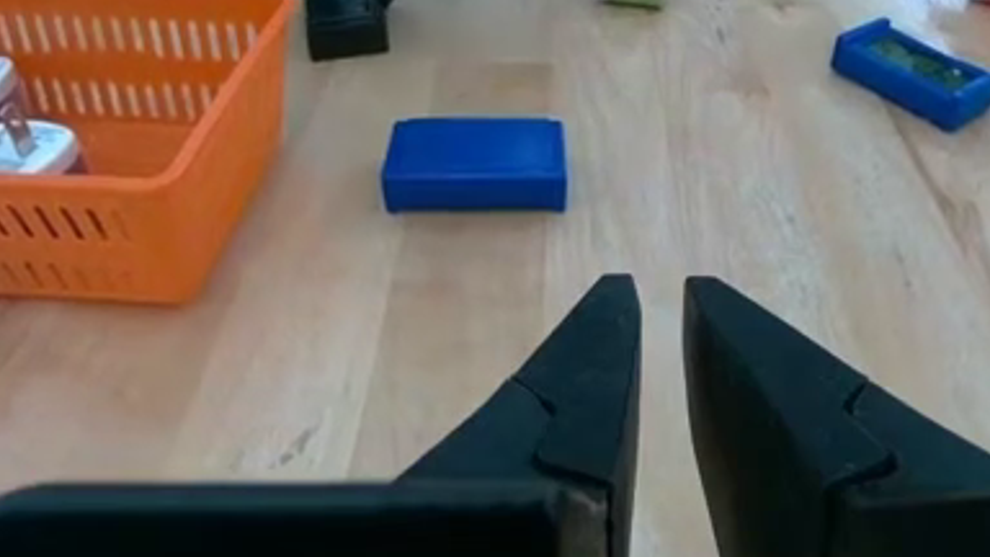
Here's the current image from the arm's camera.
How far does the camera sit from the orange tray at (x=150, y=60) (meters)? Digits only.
0.301
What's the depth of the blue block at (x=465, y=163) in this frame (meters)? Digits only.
0.281
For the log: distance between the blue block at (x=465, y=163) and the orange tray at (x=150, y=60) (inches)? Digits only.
4.9
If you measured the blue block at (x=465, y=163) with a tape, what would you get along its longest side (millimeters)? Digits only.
60
